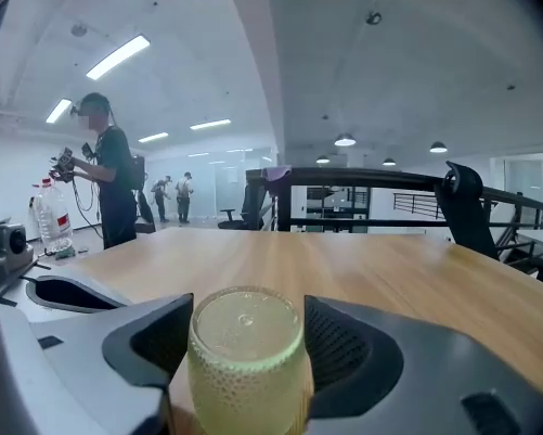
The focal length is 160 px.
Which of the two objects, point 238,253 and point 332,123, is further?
point 332,123

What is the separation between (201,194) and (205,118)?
2382mm

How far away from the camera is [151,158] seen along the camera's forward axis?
478.8 centimetres

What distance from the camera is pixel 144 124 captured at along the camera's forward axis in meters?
3.589

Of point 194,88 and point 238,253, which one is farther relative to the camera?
point 194,88

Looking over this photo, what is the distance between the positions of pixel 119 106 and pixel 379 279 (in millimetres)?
5365

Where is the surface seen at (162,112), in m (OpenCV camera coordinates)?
(-2.823, -2.858, 3.312)

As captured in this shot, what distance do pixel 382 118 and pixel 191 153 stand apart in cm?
598.6

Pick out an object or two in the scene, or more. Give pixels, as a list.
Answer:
- cup [246,380]
- person [111,189]
- water bottle [52,217]

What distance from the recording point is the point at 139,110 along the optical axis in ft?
9.665

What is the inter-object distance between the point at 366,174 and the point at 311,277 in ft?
2.127

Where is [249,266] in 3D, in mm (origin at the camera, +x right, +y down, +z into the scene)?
(-45, 105, 340)

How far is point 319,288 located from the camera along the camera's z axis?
0.264 m

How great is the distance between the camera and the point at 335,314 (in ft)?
0.226

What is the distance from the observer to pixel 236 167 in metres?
5.015

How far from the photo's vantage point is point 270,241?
1.744 feet

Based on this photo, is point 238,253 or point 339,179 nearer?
point 238,253

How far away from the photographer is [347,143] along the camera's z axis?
3771mm
